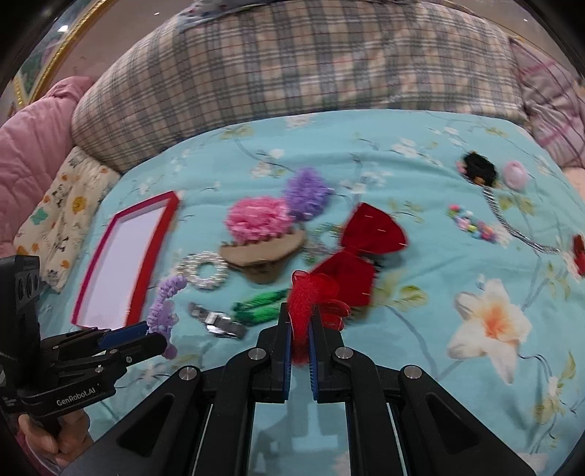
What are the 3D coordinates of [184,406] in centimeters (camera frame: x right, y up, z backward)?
(-3.1, -4.3, -4.5)

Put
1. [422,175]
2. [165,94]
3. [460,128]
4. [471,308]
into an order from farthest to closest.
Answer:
[165,94] → [460,128] → [422,175] → [471,308]

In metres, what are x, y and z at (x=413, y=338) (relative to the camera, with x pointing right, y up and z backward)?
(0.100, -0.075, -0.164)

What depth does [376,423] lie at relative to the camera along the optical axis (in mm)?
42

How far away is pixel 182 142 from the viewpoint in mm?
476

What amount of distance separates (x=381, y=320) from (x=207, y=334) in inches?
7.53

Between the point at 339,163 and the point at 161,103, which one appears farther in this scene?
the point at 161,103

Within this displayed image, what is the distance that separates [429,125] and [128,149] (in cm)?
78.8

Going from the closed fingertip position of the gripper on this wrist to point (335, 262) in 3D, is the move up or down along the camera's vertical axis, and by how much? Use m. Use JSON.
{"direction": "up", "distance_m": 0.025}

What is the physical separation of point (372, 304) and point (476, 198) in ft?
0.707

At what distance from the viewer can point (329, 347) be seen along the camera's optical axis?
80 millimetres

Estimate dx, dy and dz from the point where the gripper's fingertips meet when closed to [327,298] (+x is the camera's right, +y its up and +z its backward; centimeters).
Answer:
(1.7, 0.8, -0.1)

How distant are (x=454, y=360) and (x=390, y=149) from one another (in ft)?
1.033

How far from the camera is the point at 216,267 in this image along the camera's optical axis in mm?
283

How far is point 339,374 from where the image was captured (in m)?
0.067

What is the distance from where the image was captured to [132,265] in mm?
332

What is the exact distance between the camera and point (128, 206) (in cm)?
43.7

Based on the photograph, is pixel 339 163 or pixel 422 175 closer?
pixel 422 175

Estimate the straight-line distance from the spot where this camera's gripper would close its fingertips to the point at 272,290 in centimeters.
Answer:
13.2

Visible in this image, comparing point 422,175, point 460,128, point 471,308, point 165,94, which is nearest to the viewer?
point 471,308

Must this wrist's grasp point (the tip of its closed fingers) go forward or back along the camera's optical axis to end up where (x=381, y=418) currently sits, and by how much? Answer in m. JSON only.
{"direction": "back", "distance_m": 0.086}

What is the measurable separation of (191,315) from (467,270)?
0.322 metres

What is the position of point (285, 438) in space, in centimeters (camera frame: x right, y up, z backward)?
(-0.9, -14.8, -13.2)

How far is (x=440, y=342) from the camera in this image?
152 millimetres

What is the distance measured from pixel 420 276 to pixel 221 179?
1.205 ft

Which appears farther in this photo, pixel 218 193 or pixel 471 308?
pixel 218 193

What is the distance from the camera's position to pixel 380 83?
0.375 metres
